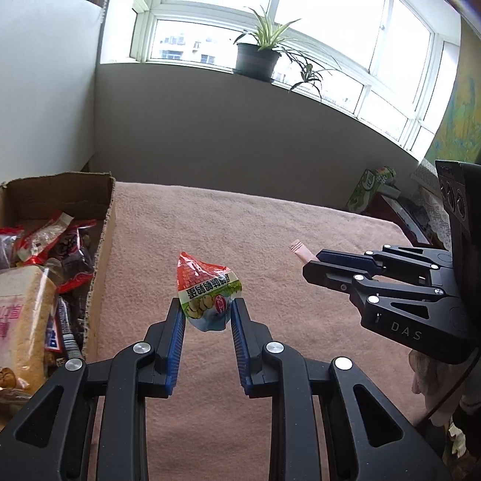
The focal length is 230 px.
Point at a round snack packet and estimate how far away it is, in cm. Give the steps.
Position in the image: (207, 288)
Opposite edges: (177, 286), (229, 304)
Apparent span = √((229 − 177)² + (304 − 286)²) = 55 px
Actual span ≈ 2.8 cm
Depth = focal length × actual span / apparent span = 230 × 2.8 / 55 = 11.7 cm
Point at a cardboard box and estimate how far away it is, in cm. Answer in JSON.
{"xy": [86, 196], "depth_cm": 24.1}
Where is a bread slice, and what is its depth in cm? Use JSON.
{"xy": [28, 299], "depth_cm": 12.1}
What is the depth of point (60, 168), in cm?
44.9
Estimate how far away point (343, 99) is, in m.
1.213
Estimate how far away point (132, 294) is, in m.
0.203
